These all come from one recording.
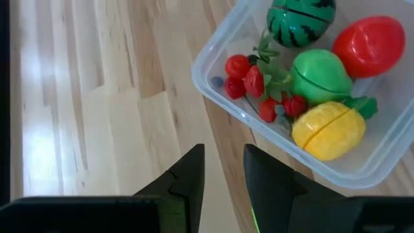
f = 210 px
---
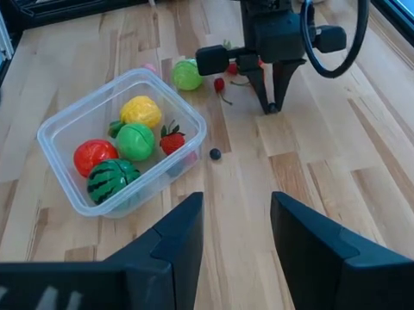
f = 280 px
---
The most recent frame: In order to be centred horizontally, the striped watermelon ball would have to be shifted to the right.
